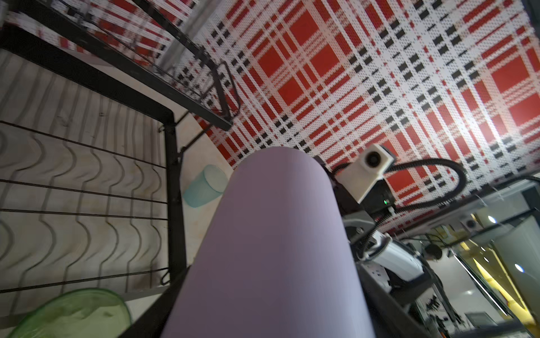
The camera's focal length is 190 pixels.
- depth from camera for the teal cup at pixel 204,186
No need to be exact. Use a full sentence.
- The depth of the teal cup at pixel 204,186 is 45 cm.
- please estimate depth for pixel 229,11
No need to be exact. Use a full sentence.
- Pixel 229,11 has a depth from the camera of 63 cm.
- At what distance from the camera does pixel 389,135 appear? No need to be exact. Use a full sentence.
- Along the camera's viewing axis, pixel 389,135 is 65 cm out.
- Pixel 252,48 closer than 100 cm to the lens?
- yes
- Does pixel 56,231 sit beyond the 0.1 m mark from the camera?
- yes
